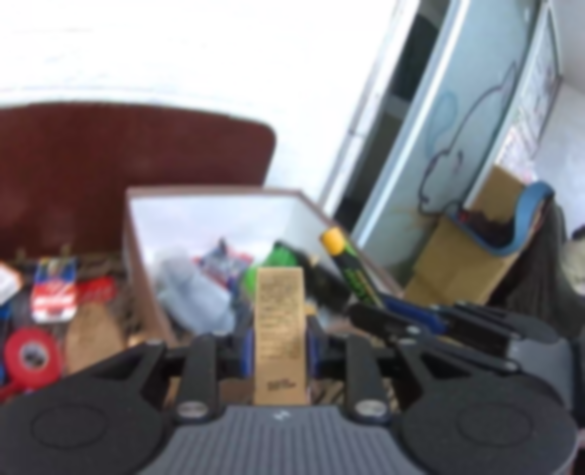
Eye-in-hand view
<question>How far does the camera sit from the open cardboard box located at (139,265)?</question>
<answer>About 273 mm.</answer>
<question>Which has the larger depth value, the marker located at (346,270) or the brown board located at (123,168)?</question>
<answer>The brown board.</answer>
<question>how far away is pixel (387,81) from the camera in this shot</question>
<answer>About 539 mm.</answer>
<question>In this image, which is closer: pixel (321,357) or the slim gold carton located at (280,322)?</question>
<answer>Pixel (321,357).</answer>
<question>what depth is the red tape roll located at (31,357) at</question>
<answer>About 204 mm.</answer>
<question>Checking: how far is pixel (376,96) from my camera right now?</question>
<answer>About 550 mm.</answer>
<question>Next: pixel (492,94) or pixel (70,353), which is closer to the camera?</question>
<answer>Pixel (70,353).</answer>
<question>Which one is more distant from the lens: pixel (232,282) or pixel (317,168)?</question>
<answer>Pixel (317,168).</answer>
